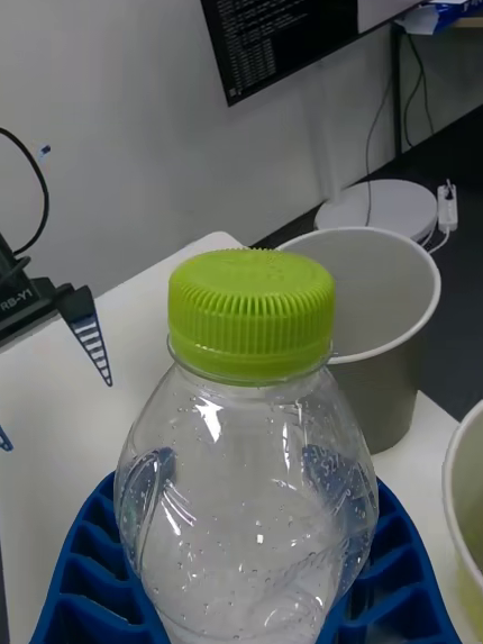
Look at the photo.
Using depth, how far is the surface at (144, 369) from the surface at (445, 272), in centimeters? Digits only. 142
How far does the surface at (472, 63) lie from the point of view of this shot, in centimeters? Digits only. 236
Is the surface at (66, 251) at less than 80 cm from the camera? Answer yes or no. no
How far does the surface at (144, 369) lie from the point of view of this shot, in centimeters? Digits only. 79
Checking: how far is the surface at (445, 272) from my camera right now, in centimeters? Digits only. 176
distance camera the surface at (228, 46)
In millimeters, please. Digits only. 1352
